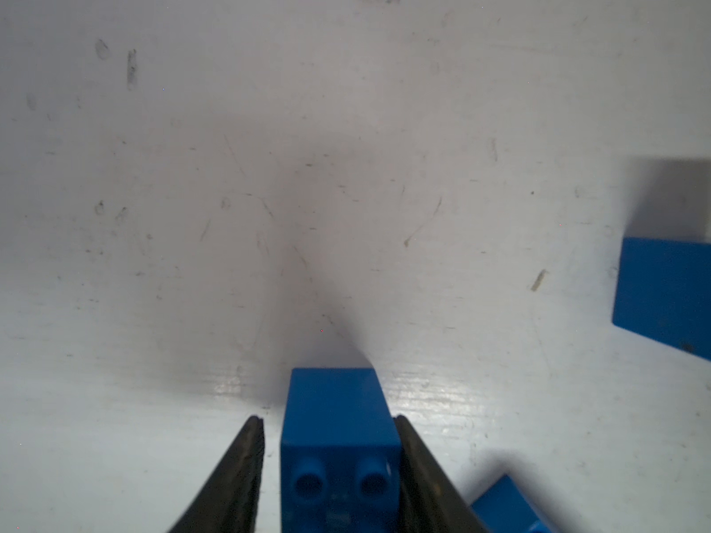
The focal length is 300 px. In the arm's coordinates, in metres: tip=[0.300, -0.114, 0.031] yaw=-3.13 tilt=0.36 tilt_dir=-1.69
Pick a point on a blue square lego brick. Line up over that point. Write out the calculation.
Blue square lego brick: at (340, 448)
Where the gripper would land: (324, 429)
Offset right in the picture ≈ 0.003 m
Offset up in the picture ≈ 0.009 m, ignoring height (the point only appears below the landing spot because of the viewpoint)
Picture right, in the arm's axes = (cos(yaw), sin(yaw)) = (cos(-3.13), sin(-3.13)) = (-1.000, -0.012)
Picture up, in the arm's axes = (-sin(yaw), cos(yaw)) = (0.012, -1.000)
Move = offset right × picture right + offset up × picture up = 0.003 × (-1.000, -0.012) + 0.009 × (0.012, -1.000) = (-0.003, -0.009) m
New position = tip + move = (0.300, -0.114) + (-0.003, -0.009) = (0.297, -0.123) m
Distance to move = √((-0.003)² + (-0.009)²) = 0.009 m
Already lined up (within 0.02 m)? 0.009 < 0.02, so yes
